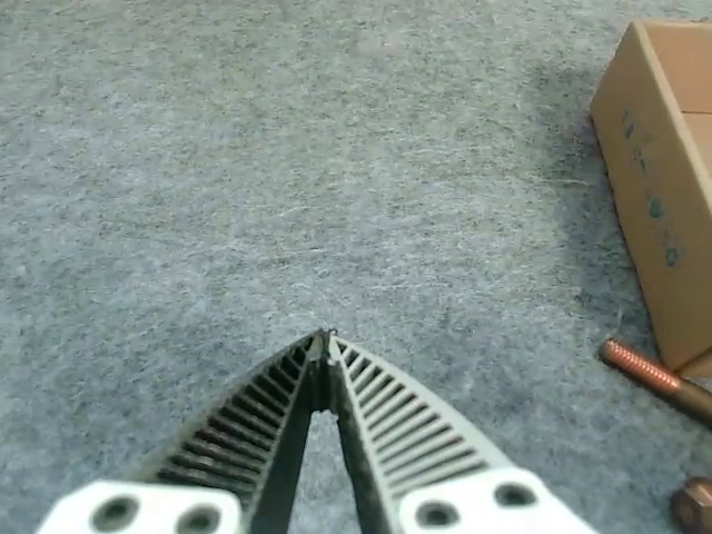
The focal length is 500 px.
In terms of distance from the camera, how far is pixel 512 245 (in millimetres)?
223

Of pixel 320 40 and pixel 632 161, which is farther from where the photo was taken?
pixel 320 40

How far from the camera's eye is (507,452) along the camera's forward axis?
17.8cm

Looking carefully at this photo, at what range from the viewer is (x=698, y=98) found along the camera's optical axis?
26.0 centimetres

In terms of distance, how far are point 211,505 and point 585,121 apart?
0.262 metres

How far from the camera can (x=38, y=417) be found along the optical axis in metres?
0.186

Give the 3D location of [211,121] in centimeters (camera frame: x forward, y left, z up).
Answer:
(26.7, 7.6, 7.7)

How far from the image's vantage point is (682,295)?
0.183m

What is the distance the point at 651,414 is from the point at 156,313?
195mm

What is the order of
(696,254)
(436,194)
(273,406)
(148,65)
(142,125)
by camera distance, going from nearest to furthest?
(273,406)
(696,254)
(436,194)
(142,125)
(148,65)

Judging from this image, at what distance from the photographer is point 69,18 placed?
318mm

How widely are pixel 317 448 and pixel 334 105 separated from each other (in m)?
0.179

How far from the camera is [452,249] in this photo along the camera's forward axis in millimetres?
223

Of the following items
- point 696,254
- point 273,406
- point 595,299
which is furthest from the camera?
point 595,299

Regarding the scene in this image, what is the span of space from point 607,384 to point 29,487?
21.1cm

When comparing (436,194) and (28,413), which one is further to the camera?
(436,194)

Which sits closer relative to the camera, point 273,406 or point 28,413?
point 273,406

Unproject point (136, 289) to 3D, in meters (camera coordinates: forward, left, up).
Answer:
(0.214, 0.093, -0.010)

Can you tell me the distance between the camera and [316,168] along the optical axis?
0.816 feet

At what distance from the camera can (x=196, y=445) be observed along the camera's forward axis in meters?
0.088

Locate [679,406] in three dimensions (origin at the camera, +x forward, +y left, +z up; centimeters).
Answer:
(18.6, -11.9, -5.2)

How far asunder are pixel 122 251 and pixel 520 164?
19.2cm

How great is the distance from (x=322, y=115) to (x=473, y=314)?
136mm
